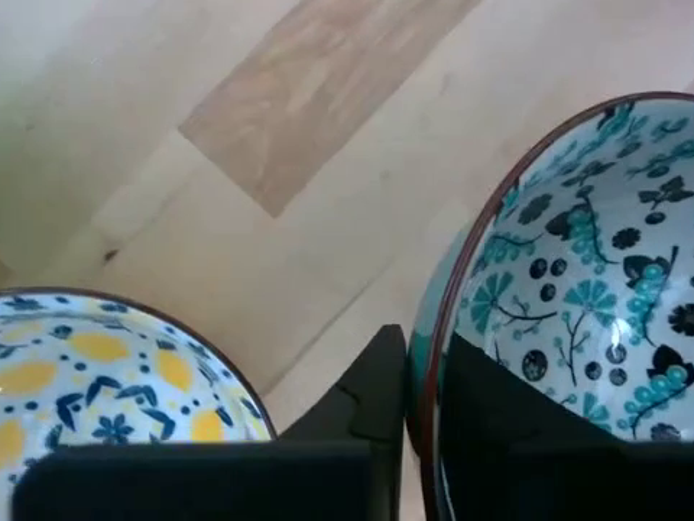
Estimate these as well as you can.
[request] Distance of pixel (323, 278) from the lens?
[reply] 0.18 m.
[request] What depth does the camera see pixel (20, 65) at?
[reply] 0.16 m.
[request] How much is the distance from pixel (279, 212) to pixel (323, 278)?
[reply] 0.03 m.
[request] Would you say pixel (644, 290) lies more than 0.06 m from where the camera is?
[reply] Yes.
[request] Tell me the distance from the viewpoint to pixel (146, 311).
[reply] 0.12 m.
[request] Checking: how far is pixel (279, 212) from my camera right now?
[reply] 0.18 m.
